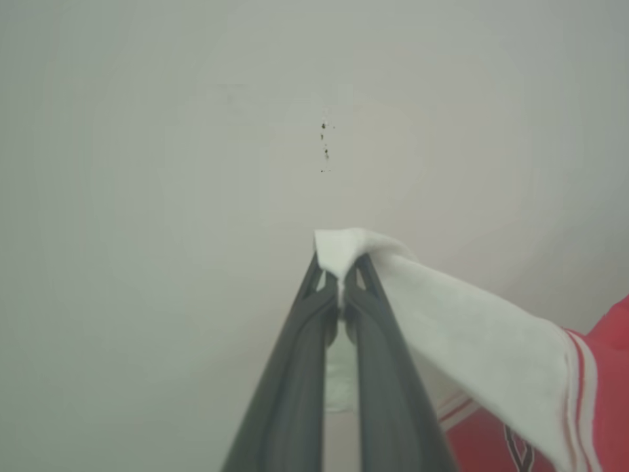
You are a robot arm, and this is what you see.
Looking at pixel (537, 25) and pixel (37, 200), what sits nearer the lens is pixel (37, 200).
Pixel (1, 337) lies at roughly thirty-three centimetres from the camera.
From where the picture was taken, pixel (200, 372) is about thirty-six centimetres away.
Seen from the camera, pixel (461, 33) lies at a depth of thirty-seven centimetres.
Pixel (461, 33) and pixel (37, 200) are fifty centimetres apart.
